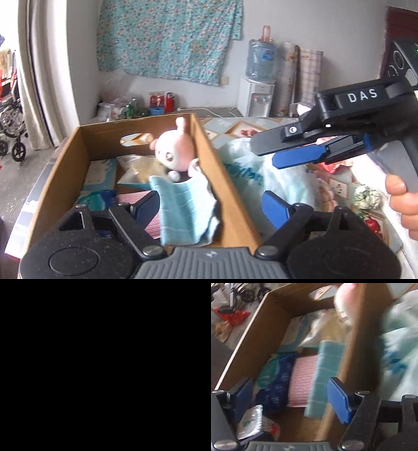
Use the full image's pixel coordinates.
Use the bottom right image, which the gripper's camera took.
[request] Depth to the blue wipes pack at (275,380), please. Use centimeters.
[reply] 46.5 cm
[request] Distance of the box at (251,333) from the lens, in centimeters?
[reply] 51.4 cm
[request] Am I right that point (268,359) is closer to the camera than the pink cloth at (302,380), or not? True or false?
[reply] false
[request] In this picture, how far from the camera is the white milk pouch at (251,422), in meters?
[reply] 0.408 m
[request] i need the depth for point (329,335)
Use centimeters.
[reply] 45.6 cm
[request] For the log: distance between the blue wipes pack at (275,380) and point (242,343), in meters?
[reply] 0.124 m
